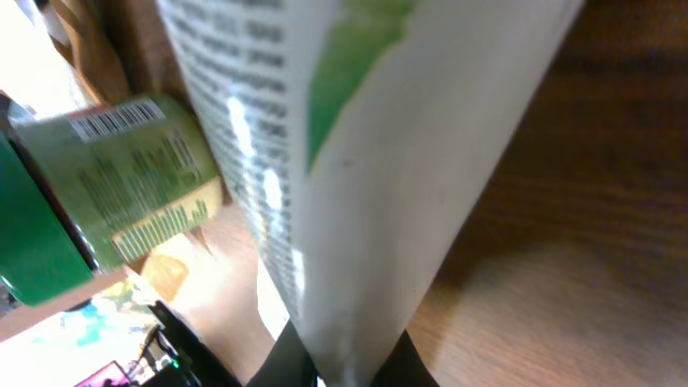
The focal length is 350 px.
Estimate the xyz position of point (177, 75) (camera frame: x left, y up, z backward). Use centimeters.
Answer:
(7.1, 5.1, -15.1)

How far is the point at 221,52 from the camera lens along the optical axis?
45 millimetres

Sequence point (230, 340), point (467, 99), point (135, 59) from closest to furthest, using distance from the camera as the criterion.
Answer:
point (467, 99), point (135, 59), point (230, 340)

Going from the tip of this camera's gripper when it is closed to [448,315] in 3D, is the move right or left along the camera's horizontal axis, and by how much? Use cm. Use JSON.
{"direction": "right", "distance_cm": 3.0}

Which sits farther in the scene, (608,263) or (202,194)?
(202,194)

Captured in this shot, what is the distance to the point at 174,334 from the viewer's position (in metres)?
0.522

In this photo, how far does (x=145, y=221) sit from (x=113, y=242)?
0.013 meters

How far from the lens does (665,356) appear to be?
0.061 meters

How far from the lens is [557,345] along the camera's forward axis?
7.5cm

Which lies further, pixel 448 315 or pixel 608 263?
pixel 448 315

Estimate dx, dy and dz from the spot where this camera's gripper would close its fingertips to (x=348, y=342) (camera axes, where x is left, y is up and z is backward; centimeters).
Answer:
(-0.2, 0.6, 2.9)

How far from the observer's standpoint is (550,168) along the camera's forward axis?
6.0 centimetres

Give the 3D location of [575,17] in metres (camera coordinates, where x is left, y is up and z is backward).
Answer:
(-0.033, 0.025, -0.049)

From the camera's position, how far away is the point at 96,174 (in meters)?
0.127

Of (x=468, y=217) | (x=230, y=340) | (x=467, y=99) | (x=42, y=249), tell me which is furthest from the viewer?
(x=230, y=340)

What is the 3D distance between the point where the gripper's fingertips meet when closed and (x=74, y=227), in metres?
0.100

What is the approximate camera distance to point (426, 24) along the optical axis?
0.129 feet

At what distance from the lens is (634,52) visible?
0.047 meters

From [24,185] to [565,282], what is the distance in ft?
0.517

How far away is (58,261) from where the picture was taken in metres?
0.122

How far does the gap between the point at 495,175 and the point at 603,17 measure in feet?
0.099

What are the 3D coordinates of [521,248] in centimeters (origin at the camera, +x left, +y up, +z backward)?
(-3.7, -1.2, -7.1)

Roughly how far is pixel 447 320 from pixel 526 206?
46 mm

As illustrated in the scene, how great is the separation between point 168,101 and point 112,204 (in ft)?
0.175

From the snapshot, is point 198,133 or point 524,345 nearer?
point 524,345

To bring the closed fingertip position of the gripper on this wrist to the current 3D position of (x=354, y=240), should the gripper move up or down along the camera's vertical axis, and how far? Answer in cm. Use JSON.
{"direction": "up", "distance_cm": 2.8}

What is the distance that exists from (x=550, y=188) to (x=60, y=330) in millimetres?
3167
